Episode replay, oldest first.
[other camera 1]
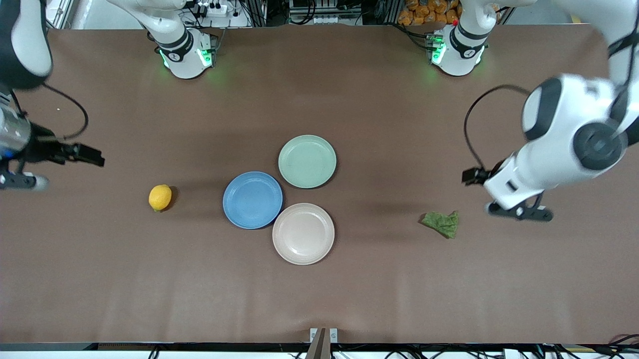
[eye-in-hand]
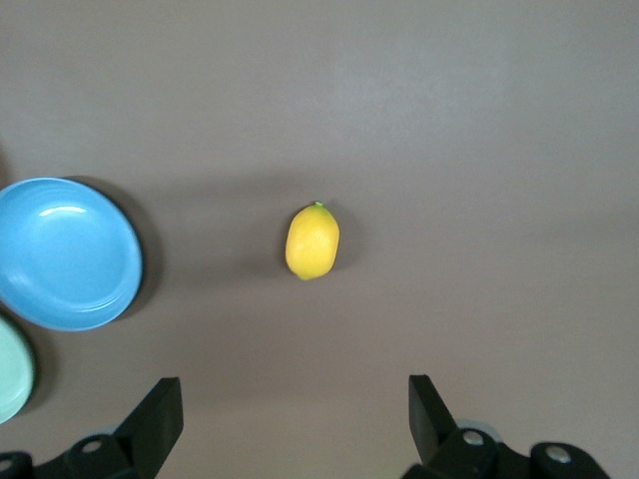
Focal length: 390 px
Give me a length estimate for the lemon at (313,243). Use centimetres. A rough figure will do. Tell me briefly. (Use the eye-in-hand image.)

From one end to the other, the lemon at (313,243) is roughly 10 cm.

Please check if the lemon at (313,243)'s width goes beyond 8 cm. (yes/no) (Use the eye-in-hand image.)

No

